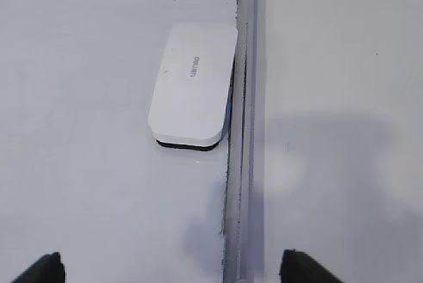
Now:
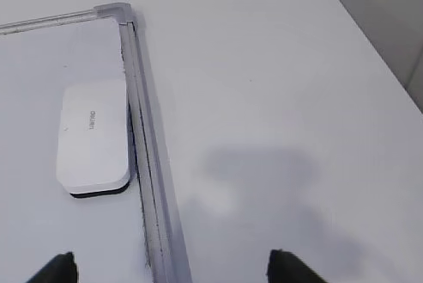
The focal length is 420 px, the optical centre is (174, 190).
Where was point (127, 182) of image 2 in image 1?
[217, 142]
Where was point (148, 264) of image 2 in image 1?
[222, 233]
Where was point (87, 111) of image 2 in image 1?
[191, 55]
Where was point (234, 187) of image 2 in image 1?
[331, 172]
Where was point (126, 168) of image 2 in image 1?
[220, 128]
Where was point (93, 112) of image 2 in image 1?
[197, 58]
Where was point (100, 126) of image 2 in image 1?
[202, 76]
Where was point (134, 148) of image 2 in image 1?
[230, 105]
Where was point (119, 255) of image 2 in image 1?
[194, 217]
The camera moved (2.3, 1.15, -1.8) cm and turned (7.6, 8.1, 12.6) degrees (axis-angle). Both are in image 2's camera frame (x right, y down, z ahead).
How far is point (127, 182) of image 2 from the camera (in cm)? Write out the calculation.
In image 1: (217, 142)
Lens distortion: small
With the camera's turn undone = (217, 142) rotated by (-7.6, -8.1, -12.6) degrees = (152, 196)
Shift in x = 152 - 127 = 25 px
Pixels from centre = 152 - 174 = -22 px
Depth = (focal length * move right - pixels from centre * move ahead) / shift = (420 * 2.3 - (-22) * (-1.8)) / 25 = (966 - 39.6) / 25 = 926.4 / 25 = 37.1 cm
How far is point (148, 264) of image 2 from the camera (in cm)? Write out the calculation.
In image 1: (222, 233)
Lens distortion: small
With the camera's turn undone = (222, 233) rotated by (-7.6, -8.1, -12.6) degrees = (178, 284)
Shift in x = 178 - 148 = 30 px
Pixels from centre = 178 - 174 = 4 px
Depth = (focal length * move right - pixels from centre * move ahead) / shift = (420 * 2.3 - 4 * (-1.8)) / 30 = (966 - (-7.2)) / 30 = 973.2 / 30 = 32.4 cm
